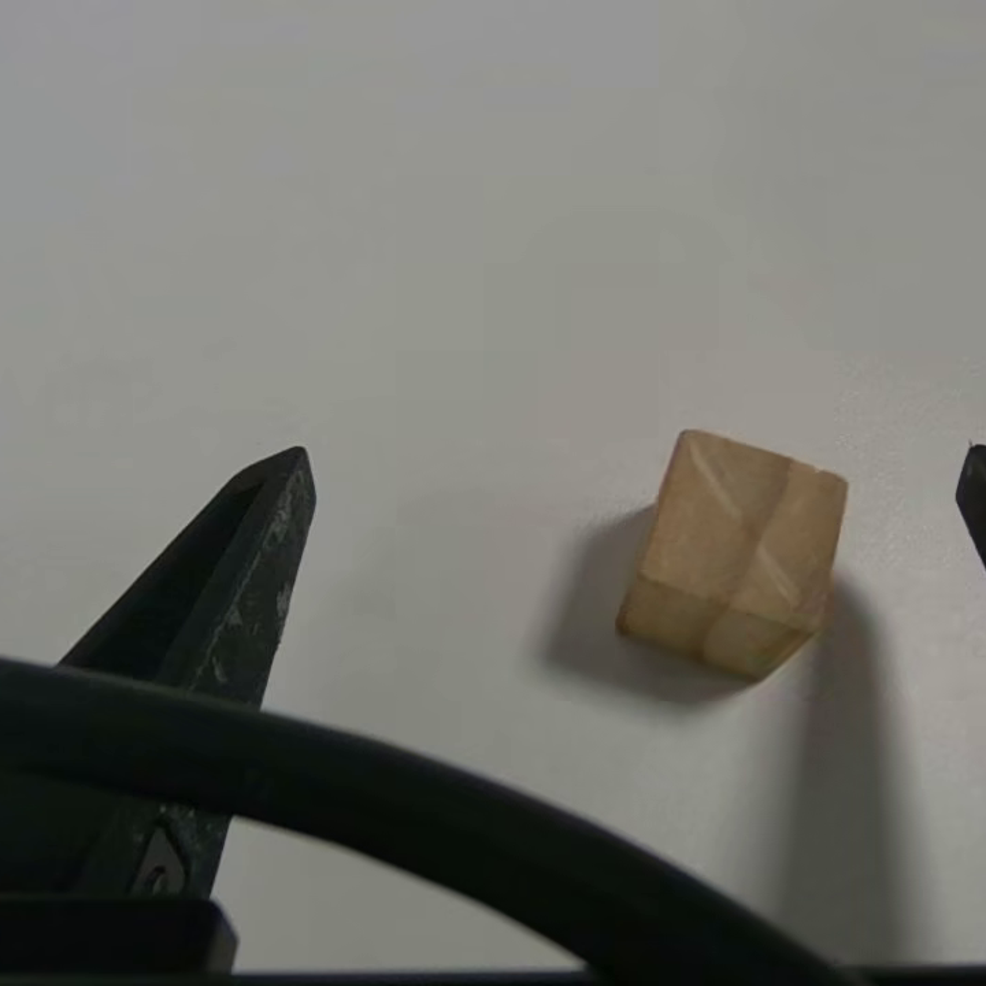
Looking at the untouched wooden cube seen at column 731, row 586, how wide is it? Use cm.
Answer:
about 2.5cm
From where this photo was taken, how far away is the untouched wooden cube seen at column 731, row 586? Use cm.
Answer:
about 11.9cm
